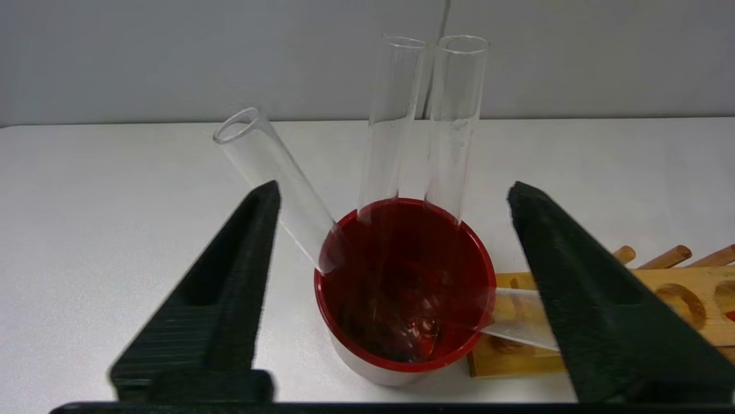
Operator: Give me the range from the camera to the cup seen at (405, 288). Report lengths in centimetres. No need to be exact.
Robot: The cup seen at (405, 288) sits about 20 centimetres away.
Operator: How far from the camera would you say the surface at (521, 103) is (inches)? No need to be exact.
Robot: The surface at (521, 103) sits about 13 inches away.
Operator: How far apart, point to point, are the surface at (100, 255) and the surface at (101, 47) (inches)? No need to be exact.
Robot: 6 inches
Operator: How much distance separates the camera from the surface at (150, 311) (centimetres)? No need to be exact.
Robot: It's about 24 centimetres away.
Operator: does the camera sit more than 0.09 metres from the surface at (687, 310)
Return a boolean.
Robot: true
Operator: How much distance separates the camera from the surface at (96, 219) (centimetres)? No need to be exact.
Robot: Somewhere near 28 centimetres.
